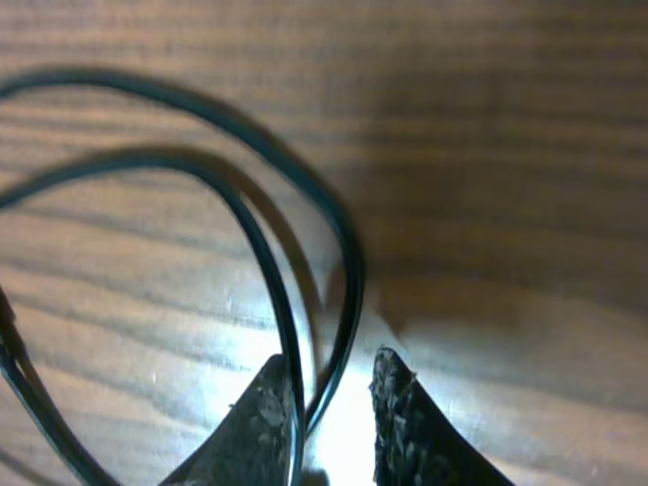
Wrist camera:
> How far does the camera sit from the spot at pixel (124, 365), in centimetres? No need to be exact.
13 cm
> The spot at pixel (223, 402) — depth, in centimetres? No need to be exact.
12 cm
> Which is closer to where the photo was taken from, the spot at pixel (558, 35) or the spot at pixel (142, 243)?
the spot at pixel (558, 35)
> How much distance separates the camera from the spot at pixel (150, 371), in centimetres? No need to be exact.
13 cm
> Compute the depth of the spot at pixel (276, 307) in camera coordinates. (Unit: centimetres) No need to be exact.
11 cm
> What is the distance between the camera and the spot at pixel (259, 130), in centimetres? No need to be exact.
11 cm
